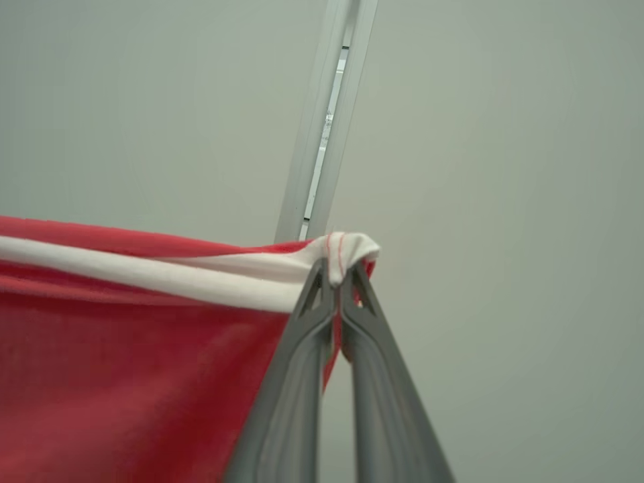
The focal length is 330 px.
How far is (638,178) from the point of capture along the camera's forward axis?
1.415ft

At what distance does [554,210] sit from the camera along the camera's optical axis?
448 mm

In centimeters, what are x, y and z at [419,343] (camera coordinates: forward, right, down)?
(47.4, 14.1, 14.6)

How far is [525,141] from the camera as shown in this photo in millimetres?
450

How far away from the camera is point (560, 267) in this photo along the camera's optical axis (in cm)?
44.9

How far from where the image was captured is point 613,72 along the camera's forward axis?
0.431 meters

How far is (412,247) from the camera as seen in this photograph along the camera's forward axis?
47.8 centimetres

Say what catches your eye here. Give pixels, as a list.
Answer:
- garment (65, 335)

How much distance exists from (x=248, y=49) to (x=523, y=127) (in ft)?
1.373

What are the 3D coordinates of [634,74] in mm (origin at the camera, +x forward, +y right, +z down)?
(427, 428, -228)

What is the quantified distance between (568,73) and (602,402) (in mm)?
462

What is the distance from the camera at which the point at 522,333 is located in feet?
1.500

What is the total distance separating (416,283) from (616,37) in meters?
0.435

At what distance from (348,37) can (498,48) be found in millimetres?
211

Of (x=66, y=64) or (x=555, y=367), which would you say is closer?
(x=555, y=367)

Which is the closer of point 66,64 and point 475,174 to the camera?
point 475,174

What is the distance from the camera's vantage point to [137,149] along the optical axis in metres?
0.534
